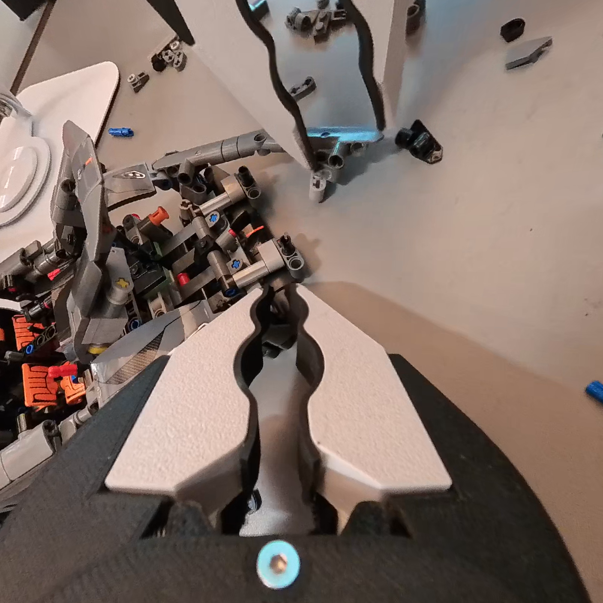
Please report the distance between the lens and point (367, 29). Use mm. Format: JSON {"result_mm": 126}
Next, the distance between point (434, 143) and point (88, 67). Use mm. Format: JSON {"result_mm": 318}
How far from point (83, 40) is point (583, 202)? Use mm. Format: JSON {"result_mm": 429}
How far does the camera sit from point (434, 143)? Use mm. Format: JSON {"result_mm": 161}
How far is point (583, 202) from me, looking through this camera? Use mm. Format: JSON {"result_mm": 135}
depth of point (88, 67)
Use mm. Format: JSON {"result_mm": 309}
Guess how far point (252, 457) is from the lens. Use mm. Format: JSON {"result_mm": 70}
